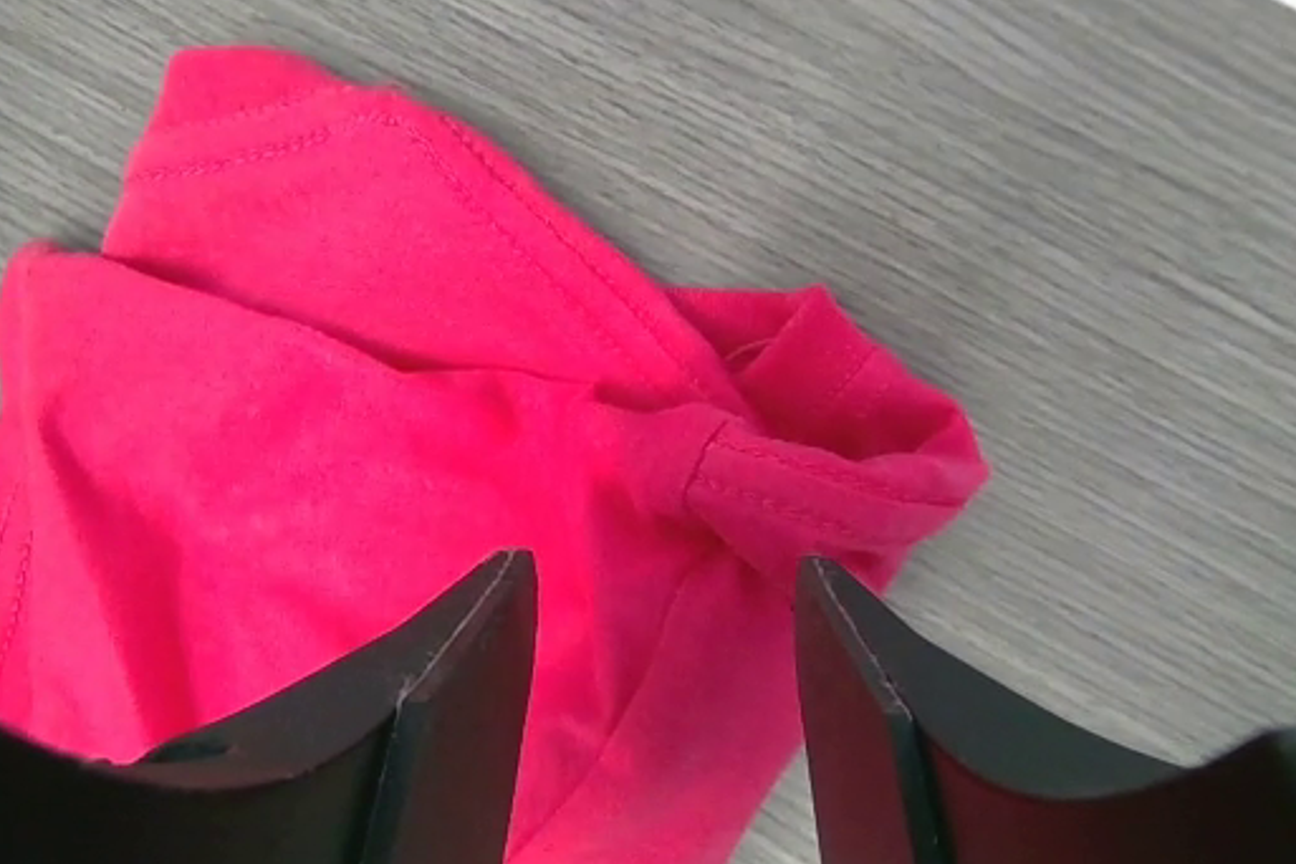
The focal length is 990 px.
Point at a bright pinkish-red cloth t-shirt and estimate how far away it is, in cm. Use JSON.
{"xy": [339, 370], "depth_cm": 19.6}
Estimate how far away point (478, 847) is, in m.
0.11
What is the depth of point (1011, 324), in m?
0.20
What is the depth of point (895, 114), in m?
0.20
